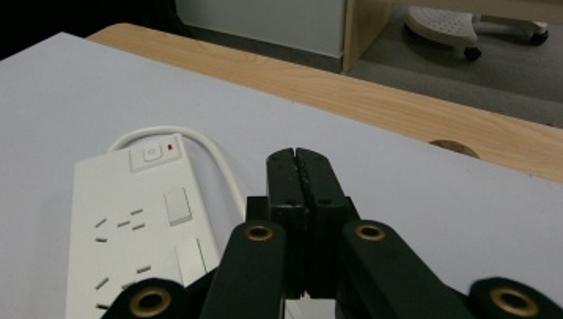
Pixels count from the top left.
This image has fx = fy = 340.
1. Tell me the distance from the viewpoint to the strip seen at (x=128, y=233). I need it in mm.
208
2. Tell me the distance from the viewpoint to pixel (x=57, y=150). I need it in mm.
307
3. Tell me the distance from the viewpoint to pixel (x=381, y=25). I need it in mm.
1692
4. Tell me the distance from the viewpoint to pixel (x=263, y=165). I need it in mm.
279
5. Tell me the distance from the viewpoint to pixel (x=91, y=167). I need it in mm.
251
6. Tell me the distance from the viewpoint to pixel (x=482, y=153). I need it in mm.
304
